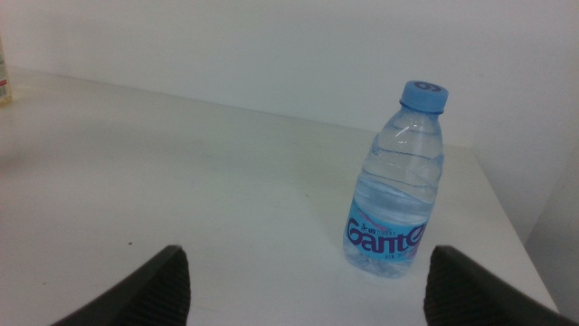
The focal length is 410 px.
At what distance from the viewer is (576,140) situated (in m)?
0.613

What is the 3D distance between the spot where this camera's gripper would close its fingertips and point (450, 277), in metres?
0.037

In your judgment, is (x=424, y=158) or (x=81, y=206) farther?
(x=81, y=206)

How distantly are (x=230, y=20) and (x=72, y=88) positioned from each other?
260 millimetres

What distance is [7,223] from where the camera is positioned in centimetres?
35.1

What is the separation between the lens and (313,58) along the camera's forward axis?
0.610m

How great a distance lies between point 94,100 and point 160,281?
57.2 cm

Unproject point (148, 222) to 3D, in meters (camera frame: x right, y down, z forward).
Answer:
(-0.129, 0.055, 0.378)

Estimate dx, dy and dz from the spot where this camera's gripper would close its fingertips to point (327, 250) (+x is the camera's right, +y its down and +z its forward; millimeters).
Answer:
(29, 50, 261)

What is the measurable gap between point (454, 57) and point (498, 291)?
557 millimetres

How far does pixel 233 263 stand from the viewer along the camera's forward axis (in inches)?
13.71

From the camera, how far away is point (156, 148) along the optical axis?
19.62 inches

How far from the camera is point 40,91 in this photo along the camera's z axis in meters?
0.590

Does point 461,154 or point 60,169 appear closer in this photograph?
point 60,169

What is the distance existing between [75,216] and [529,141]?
2.026ft

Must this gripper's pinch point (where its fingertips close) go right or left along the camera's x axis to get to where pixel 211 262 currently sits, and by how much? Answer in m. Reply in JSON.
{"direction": "left", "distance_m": 0.072}

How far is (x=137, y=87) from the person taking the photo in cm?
67.2

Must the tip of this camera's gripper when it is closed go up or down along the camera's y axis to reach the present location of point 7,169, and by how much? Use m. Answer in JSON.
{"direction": "up", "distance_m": 0.024}

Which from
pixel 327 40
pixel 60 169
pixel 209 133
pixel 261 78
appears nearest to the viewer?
pixel 60 169

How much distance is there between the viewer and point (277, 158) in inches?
20.67

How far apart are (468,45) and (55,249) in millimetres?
550

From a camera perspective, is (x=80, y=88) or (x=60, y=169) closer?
(x=60, y=169)

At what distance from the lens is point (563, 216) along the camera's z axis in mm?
622

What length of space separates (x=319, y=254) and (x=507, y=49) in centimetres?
41.2

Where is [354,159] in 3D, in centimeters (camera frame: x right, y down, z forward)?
(8.8, -0.3, 55.3)

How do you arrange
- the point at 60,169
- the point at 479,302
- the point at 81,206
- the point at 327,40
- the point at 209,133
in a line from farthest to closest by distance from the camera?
the point at 327,40 → the point at 209,133 → the point at 60,169 → the point at 81,206 → the point at 479,302

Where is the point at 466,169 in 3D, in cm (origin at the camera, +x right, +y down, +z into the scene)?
(24.8, 1.1, 57.6)
